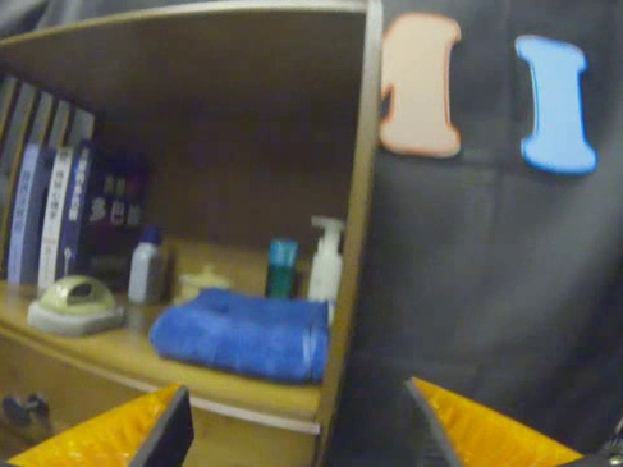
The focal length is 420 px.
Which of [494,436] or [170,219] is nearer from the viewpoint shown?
[494,436]

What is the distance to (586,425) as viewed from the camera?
2.138 ft

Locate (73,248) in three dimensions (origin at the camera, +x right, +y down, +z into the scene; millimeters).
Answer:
(-354, 27, 553)

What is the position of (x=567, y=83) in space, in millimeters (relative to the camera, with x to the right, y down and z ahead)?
(509, -337, 667)

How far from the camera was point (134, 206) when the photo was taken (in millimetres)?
692

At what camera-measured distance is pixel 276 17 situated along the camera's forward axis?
1.191 feet

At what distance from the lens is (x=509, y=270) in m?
0.673

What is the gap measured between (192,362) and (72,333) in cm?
13.6

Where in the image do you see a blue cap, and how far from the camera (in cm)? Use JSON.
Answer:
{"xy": [151, 237], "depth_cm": 61.8}

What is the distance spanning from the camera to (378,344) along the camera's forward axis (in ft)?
2.283

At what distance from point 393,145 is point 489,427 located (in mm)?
652

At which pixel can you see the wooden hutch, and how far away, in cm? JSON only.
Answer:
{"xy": [187, 47], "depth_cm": 44.4}

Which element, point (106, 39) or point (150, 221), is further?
point (150, 221)

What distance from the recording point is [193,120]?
0.715 m

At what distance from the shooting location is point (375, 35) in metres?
0.321

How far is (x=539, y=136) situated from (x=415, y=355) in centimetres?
50.7

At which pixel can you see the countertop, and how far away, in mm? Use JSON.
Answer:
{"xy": [111, 348], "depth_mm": 356}

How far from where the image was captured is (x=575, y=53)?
665 mm

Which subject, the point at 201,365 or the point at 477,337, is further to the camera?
the point at 477,337

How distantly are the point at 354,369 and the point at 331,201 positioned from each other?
1.098 ft
